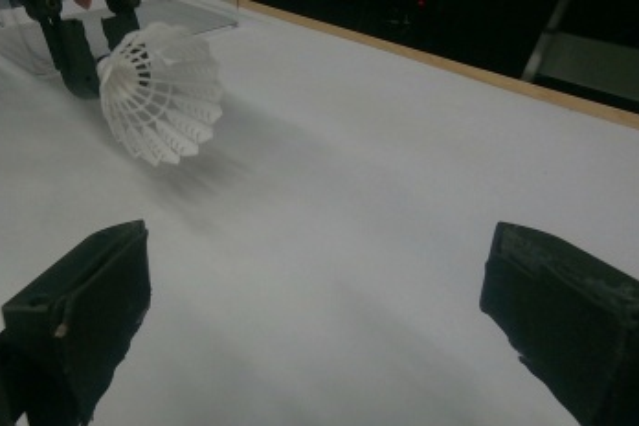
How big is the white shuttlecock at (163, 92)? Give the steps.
Actual size ≈ 6.2 cm
Opposite edges: (106, 119), (216, 69)
Size in the image = √((216 − 106)² + (119 − 69)²) = 121 px
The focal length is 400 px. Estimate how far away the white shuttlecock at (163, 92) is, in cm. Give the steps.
Depth = focal length × actual size ÷ size in the image = 400 × 6.2 ÷ 121 = 20.5 cm
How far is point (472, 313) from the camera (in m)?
0.186
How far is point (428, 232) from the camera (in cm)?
22.7
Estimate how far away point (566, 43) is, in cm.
102.4
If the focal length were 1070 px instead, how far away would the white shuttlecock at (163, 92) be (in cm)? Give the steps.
Depth = focal length × actual size ÷ size in the image = 1070 × 6.2 ÷ 121 = 54.8 cm
